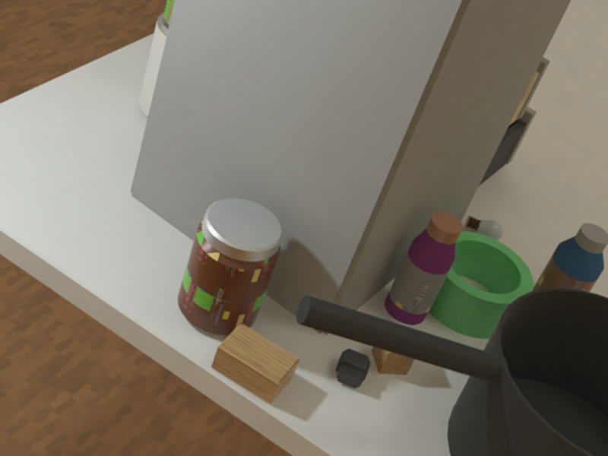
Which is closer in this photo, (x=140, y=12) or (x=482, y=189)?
(x=482, y=189)

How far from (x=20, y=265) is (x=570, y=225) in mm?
625

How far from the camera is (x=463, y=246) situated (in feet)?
3.351

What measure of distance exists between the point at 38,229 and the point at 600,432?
539mm

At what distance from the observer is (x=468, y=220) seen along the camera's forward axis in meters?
1.101

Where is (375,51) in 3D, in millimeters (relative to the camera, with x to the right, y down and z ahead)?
(54, -134, 774)

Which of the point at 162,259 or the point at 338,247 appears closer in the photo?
the point at 338,247

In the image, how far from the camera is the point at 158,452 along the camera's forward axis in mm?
1636

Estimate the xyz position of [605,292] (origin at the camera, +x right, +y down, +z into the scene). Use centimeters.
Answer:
(32.4, 7.0, 110.0)

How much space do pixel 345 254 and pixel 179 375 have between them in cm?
17.5

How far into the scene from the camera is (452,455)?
0.851m

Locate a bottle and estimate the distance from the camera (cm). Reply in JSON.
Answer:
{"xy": [424, 270], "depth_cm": 92.6}

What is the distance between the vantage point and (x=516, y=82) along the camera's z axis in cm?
96.6

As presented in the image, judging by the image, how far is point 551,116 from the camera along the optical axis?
54.35 inches

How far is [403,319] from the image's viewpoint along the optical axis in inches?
37.93

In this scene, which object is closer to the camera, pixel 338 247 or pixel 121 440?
pixel 338 247

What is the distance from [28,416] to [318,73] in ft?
3.323

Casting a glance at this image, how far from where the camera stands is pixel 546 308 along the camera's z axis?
0.890 metres
